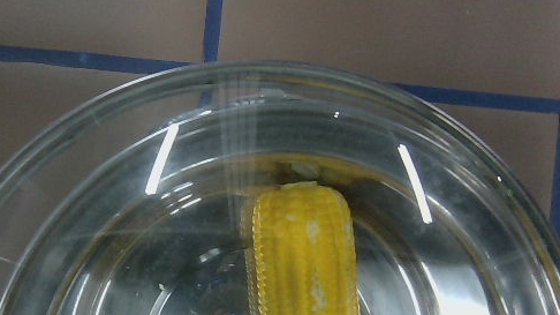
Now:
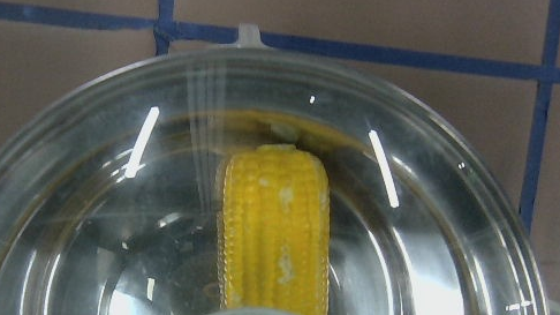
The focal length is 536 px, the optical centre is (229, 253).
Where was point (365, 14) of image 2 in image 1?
[394, 55]
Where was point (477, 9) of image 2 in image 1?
[498, 49]
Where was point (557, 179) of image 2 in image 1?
out of view
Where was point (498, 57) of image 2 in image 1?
[520, 92]
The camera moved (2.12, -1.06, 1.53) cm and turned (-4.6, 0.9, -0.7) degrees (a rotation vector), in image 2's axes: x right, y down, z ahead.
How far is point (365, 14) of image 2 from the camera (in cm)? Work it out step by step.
Match in image 1: (394, 55)
Lens distortion: small
Without the rotation = (394, 55) rotated by (4.6, -0.9, 0.7) degrees = (393, 8)
Parallax in x = 393 - 365 = 28 px
Pixels from centre = 393 - 229 = 164 px
Depth = (focal length * move right - pixels from centre * move ahead) / parallax = (536 * 2.12 - 164 * 1.53) / 28 = (1136.32 - 250.92) / 28 = 885.4 / 28 = 31.6 cm
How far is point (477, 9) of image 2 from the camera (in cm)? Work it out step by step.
Match in image 1: (498, 49)
Lens distortion: small
Without the rotation = (498, 49) rotated by (4.6, -0.9, 0.7) degrees = (499, 3)
Parallax in x = 499 - 477 = 22 px
Pixels from centre = 499 - 229 = 270 px
Depth = (focal length * move right - pixels from centre * move ahead) / parallax = (536 * 2.12 - 270 * 1.53) / 22 = (1136.32 - 413.1) / 22 = 723.22 / 22 = 32.9 cm
